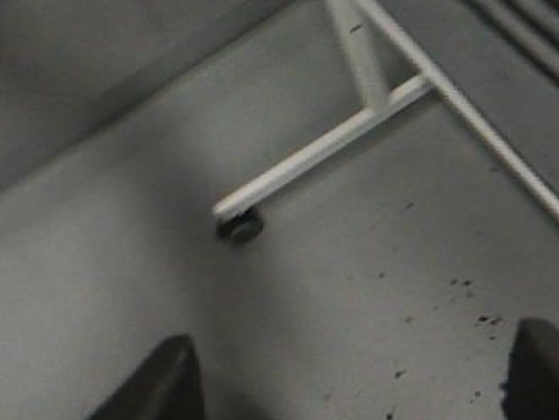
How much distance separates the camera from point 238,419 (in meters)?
1.094

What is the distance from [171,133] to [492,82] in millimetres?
791

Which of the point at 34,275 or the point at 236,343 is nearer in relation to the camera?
the point at 236,343

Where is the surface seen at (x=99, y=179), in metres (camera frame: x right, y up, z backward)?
(-0.284, 0.049, -1.338)

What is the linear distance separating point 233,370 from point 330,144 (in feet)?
1.128

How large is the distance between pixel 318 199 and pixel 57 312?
416mm

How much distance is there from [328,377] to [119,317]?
0.328 meters

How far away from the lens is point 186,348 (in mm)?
114

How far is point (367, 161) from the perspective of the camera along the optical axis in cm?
120.5

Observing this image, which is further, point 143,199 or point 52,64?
point 143,199

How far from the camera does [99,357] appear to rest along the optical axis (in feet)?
3.930

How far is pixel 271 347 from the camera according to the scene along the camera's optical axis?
1.123m

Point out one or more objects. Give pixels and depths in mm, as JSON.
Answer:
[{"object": "caster", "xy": [240, 226], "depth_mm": 1202}, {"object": "speckled grey floor", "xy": [385, 286], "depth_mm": 1111}]

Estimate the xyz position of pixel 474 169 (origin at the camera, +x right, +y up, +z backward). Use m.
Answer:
(0.278, 0.057, -1.147)

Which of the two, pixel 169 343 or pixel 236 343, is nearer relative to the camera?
pixel 169 343

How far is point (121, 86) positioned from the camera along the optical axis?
1281 mm

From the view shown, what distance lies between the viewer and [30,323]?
1.257 metres

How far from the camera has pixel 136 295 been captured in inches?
48.18
